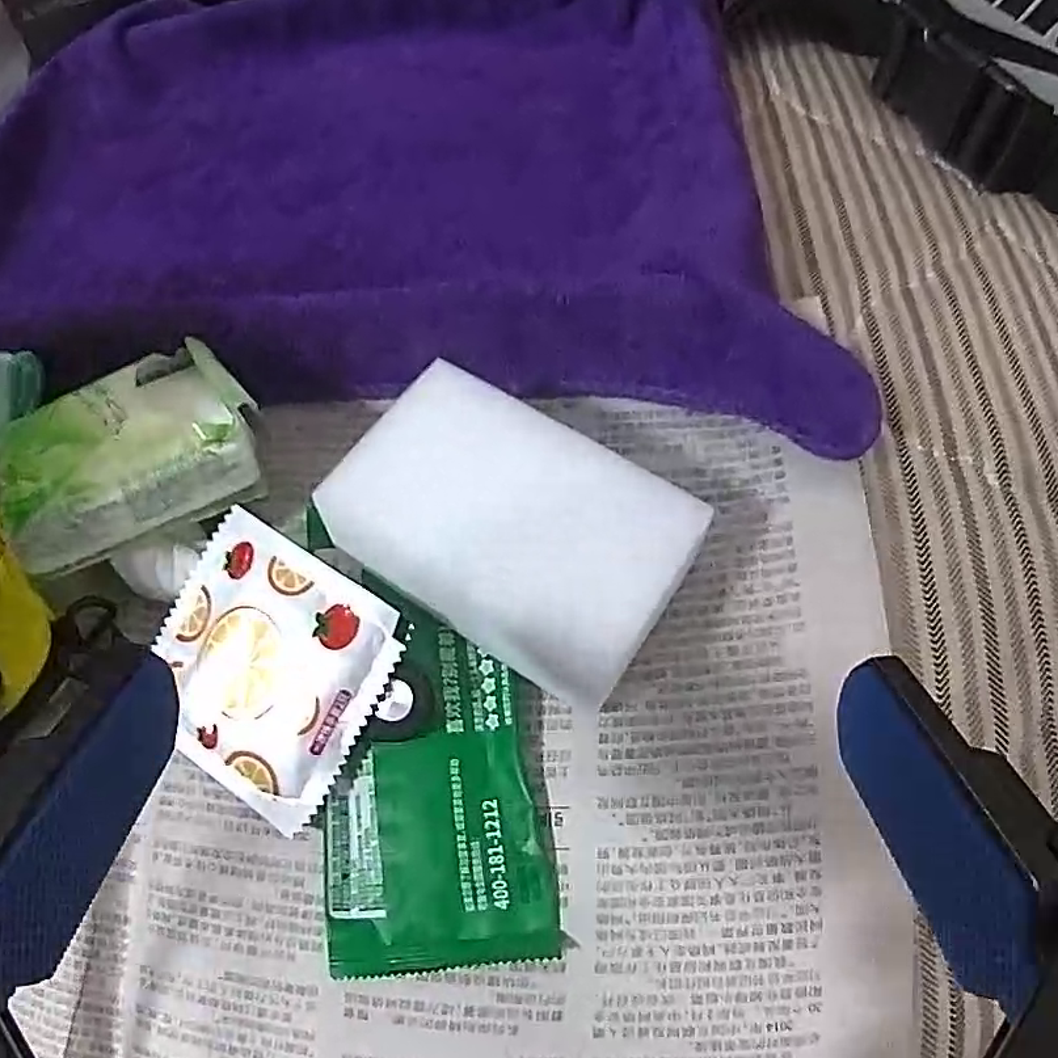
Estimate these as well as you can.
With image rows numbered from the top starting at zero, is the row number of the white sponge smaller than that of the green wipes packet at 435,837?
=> Yes
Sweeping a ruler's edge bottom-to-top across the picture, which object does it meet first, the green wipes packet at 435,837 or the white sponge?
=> The green wipes packet
